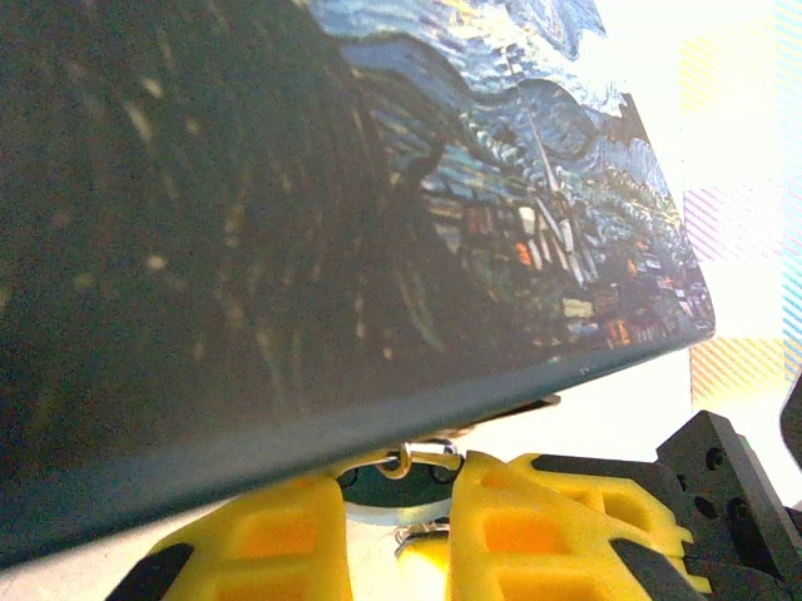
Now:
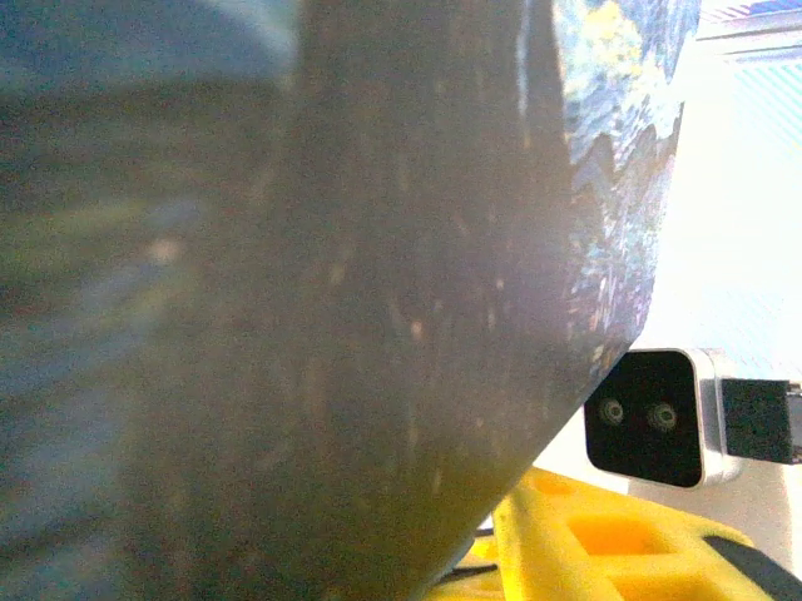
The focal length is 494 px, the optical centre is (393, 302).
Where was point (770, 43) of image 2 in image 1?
out of view
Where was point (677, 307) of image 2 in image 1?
[764, 205]
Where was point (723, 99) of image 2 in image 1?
out of view
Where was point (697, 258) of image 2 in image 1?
[775, 146]
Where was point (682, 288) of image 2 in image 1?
[765, 184]
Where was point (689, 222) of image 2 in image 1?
[757, 109]
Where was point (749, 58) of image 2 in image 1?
out of view
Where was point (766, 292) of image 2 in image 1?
out of view
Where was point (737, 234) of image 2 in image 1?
out of view
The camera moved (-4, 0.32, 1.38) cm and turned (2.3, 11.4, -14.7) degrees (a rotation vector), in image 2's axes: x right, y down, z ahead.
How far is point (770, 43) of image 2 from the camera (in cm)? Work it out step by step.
Match in image 1: out of view, so can't triangulate
Estimated depth ≈ 55.4 cm
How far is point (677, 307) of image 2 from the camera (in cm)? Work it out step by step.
Match in image 1: (764, 205)
Lens distortion: small
With the camera's turn undone = (764, 205) rotated by (-2.3, -11.4, 14.7) degrees = (637, 309)
Shift in x = 637 − 677 = -40 px
Pixels from centre = 637 − 393 = 244 px
Depth = (focal length × move right − pixels from centre × move ahead) / shift = (494 × (-4) − 244 × 1.38) / (-40) = (-1976 − 336.72) / (-40) = -2312.72 / (-40) = 57.8 cm
